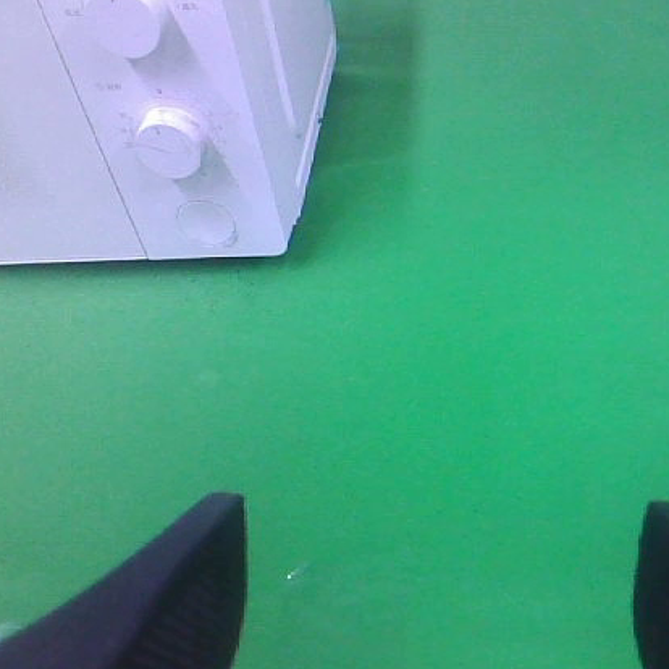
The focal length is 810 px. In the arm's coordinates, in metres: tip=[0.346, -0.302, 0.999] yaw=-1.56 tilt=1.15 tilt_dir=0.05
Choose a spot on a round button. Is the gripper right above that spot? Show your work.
Round button: pixel (207, 223)
Spot straight below the gripper: below the picture
Gap right in the picture ≈ -0.154 m
Gap up in the picture ≈ 0.343 m
Picture right, in the arm's axes = (cos(yaw), sin(yaw)) = (cos(-1.56), sin(-1.56)) = (0.011, -1.000)
Picture up, in the arm's axes = (-sin(yaw), cos(yaw)) = (1.000, 0.011)
Move = gap right * picture right + gap up * picture up = -0.154 * (0.011, -1.000) + 0.343 * (1.000, 0.011) = (0.341, 0.158) m
Goal = tip + move = (0.346, -0.302) + (0.341, 0.158) = (0.687, -0.144) m
Distance to move = sqrt(0.341^2 + 0.158^2) = 0.376 m
Lined up (within 0.02 m)? 0.376 >= 0.02, so no
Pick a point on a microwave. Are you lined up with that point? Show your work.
Microwave: pixel (113, 122)
Spot straight below the gripper: below the picture
Gap right in the picture ≈ -0.187 m
Gap up in the picture ≈ 0.344 m
Picture right, in the arm's axes = (cos(yaw), sin(yaw)) = (cos(-1.56), sin(-1.56)) = (0.011, -1.000)
Picture up, in the arm's axes = (-sin(yaw), cos(yaw)) = (1.000, 0.011)
Move = gap right * picture right + gap up * picture up = -0.187 * (0.011, -1.000) + 0.344 * (1.000, 0.011) = (0.342, 0.191) m
Goal = tip + move = (0.346, -0.302) + (0.342, 0.191) = (0.688, -0.111) m
Distance to move = sqrt(0.342^2 + 0.191^2) = 0.392 m
Lined up (within 0.02 m)? 0.392 >= 0.02, so no
